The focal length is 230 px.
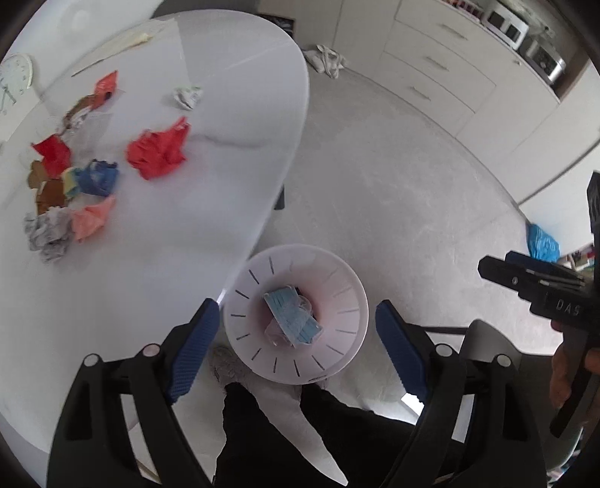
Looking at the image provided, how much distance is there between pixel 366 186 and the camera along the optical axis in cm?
113.3

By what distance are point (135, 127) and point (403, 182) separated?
125.7cm

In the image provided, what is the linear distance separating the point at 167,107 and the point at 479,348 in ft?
2.939

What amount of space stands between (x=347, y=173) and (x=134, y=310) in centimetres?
113.9

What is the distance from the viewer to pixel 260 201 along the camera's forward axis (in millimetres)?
198

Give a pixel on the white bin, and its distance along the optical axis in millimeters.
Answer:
[350,301], 444 millimeters

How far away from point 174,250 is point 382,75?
6.246ft

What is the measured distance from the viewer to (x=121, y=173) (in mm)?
192

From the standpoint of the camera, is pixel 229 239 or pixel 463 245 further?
pixel 463 245

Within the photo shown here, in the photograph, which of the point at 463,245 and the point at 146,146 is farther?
the point at 463,245

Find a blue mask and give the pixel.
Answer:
[294,317]

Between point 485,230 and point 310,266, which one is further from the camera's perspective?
point 485,230

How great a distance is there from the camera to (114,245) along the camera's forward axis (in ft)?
0.552

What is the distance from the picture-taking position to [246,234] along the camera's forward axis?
0.187 m

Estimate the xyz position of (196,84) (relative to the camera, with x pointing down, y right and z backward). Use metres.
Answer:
(-0.224, -0.144, -0.248)

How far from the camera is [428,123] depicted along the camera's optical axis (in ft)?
4.614

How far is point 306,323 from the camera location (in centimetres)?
56.3

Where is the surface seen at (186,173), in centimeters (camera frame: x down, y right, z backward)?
(-6.8, -10.9, -19.9)

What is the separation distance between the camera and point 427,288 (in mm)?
993
